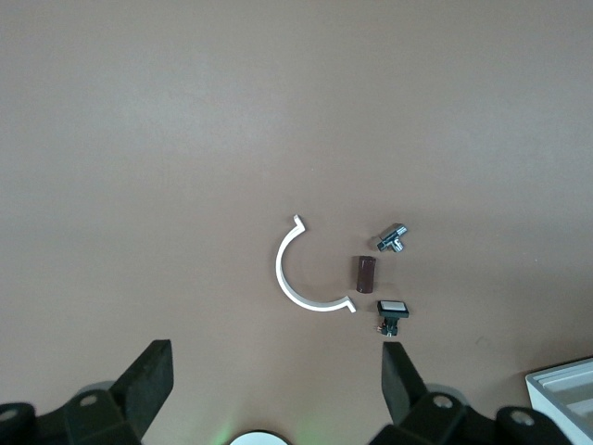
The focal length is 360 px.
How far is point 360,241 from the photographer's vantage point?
636 mm

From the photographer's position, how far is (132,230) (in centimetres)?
64.7

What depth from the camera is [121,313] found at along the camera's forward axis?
678 millimetres

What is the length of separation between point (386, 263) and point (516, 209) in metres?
0.241

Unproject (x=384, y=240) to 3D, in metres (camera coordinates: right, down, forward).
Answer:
(0.144, 0.024, 0.612)

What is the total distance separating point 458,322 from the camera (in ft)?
2.161

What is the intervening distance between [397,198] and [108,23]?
56.0cm

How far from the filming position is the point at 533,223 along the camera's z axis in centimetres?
62.0

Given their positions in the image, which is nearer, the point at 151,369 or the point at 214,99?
the point at 151,369

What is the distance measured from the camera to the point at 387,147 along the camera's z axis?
0.605m

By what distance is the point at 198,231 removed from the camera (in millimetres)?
643

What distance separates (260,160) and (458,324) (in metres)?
0.465

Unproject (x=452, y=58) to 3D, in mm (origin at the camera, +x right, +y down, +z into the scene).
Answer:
(247, -271, 575)

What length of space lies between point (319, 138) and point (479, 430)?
54.7 cm

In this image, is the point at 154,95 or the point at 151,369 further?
the point at 154,95

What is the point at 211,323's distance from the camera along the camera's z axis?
2.215ft

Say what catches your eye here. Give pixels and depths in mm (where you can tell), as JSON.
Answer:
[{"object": "white half-ring", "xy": [282, 277]}, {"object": "bench", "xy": [139, 139], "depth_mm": 616}]

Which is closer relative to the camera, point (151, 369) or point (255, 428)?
point (151, 369)
